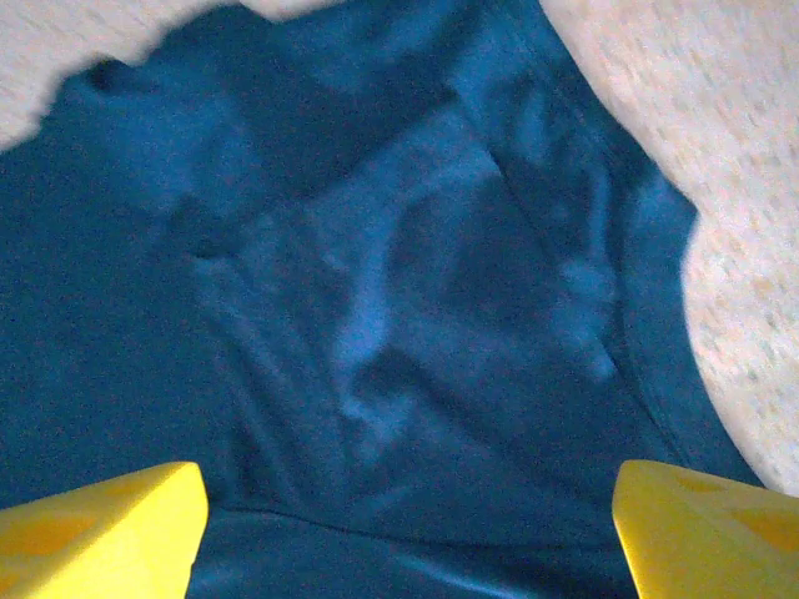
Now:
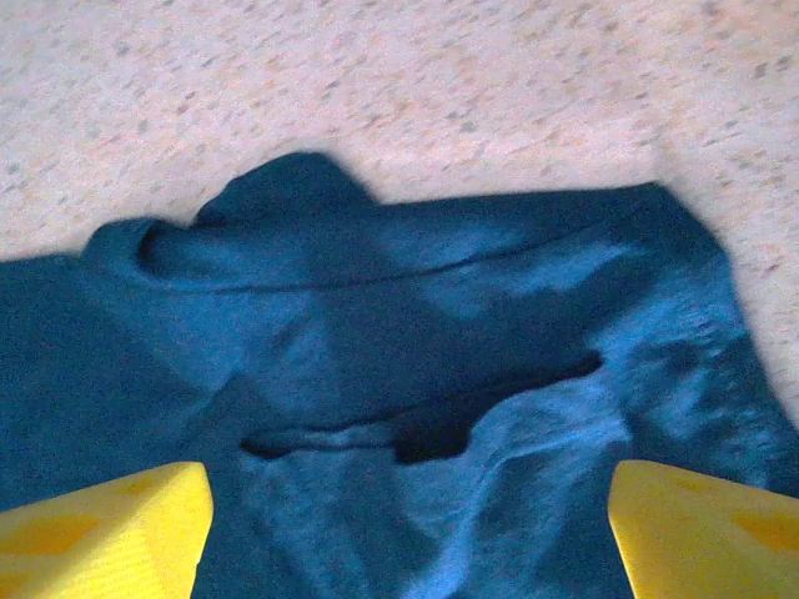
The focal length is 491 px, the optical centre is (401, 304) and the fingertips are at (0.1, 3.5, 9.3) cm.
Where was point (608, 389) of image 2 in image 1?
[469, 123]
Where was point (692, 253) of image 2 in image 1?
out of view
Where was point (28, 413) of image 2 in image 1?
[24, 275]
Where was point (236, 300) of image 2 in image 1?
[172, 116]
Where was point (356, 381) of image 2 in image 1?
[275, 171]
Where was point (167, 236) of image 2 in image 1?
[116, 69]
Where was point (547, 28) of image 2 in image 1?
out of view
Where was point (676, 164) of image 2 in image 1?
out of view
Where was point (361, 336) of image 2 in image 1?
[273, 129]
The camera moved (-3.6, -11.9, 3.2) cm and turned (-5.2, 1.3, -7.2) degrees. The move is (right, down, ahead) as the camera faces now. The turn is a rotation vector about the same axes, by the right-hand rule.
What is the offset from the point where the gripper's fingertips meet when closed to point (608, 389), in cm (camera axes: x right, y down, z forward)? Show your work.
Same point in image 1: (469, 123)
Lens distortion: small
With the camera's turn undone = (469, 123) rotated by (5.2, -1.3, 7.2) degrees = (486, 81)
Parallax in y = 81 - 389 = -308 px
Pixels from centre = 81 - 304 = -223 px
Depth = (focal length × move down - pixels from centre × move ahead) / parallax = (491 × (-11.9) - (-223) × 3.2) / (-308) = (-5842.9 - (-713.6)) / (-308) = -5129.3 / (-308) = 16.7 cm
Right of the camera = (x - centre x) × depth / focal length = (608 - 401) × 16.7 / 491 = 7.0 cm
Down from the camera = (y - centre y) × depth / focal length = (389 - 304) × 16.7 / 491 = 2.9 cm
From the fingertips = (right, down, depth) - fingertips = (7.0, 2.9, 16.7) - (0.1, 3.5, 9.3) = (6.9, -0.6, 7.4) cm
Between the fingers? no
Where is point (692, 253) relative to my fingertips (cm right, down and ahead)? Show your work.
Same point in image 1: out of view, so can't triangulate
Depth ≈ 14.8 cm
Right of the camera = (x - centre x) × depth / focal length = (692 - 401) × 14.8 / 491 = 8.8 cm
Down from the camera = (y - centre y) × depth / focal length = (253 - 304) × 14.8 / 491 = -1.5 cm
From the fingertips = (right, down, depth) - fingertips = (8.8, -1.5, 14.8) - (0.1, 3.5, 9.3) = (8.7, -5.0, 5.5) cm
Between the fingers? no
